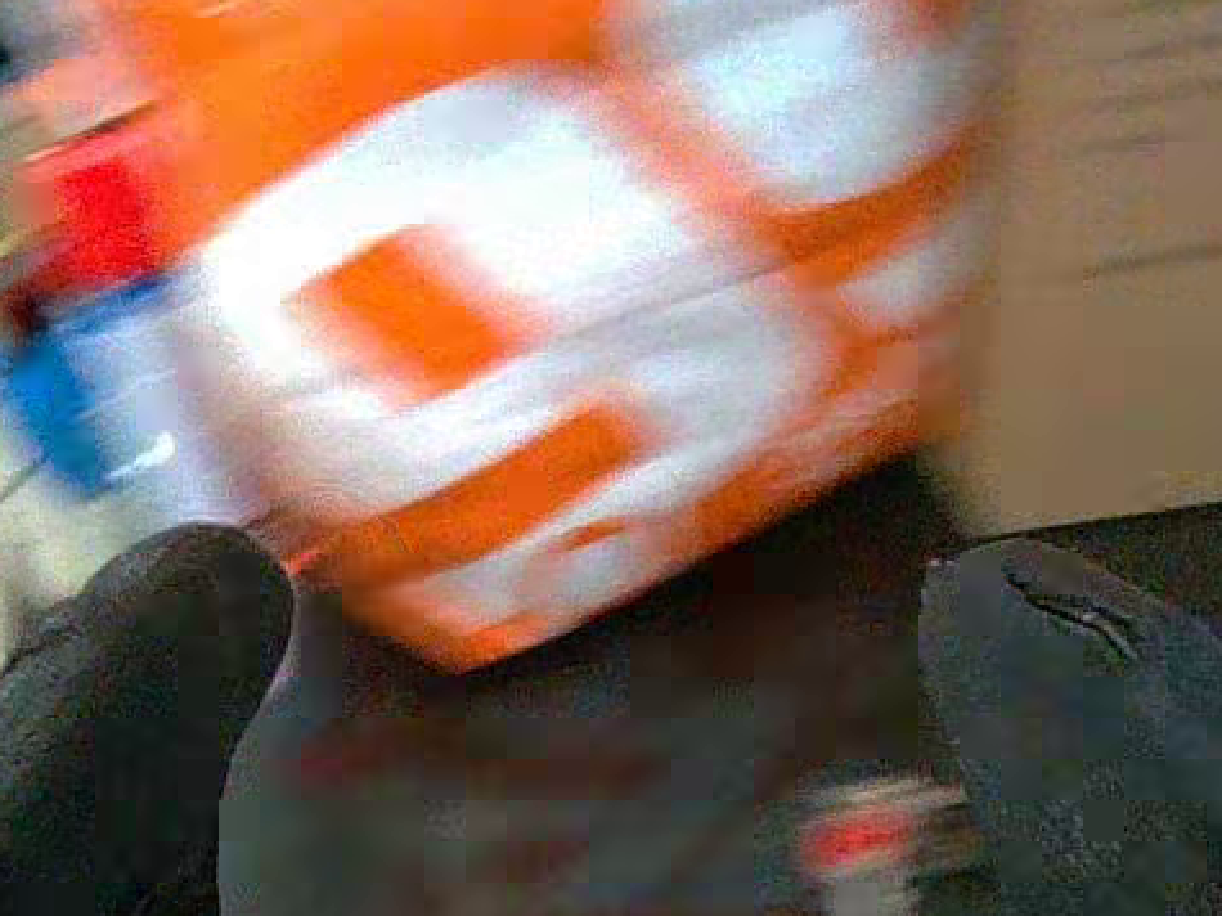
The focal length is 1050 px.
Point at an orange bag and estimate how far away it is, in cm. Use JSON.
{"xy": [572, 201], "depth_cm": 32.8}
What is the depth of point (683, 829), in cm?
37.5
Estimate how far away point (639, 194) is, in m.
0.332
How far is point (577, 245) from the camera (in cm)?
33.6
